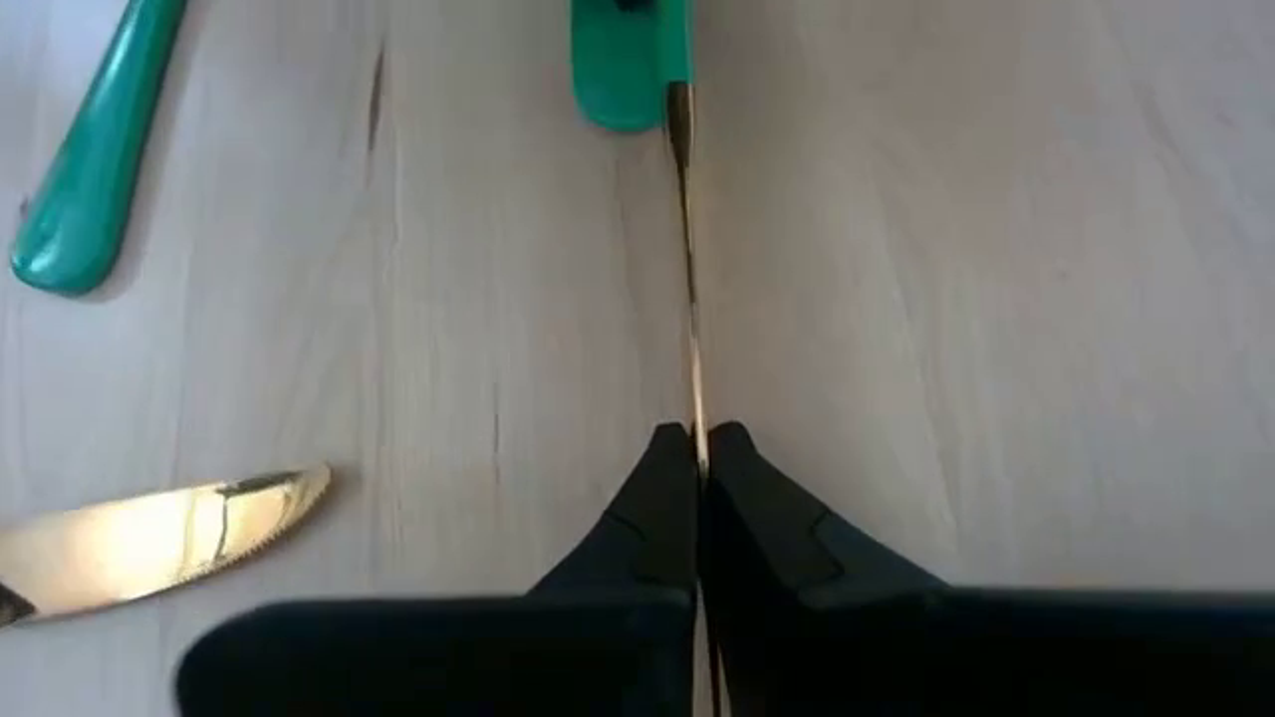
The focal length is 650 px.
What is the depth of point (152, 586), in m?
0.095
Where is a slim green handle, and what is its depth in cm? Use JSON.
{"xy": [72, 228], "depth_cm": 11.2}
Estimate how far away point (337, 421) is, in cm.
10.1
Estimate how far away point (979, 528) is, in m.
0.086
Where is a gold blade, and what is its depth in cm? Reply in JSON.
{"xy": [94, 556], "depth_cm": 9.6}
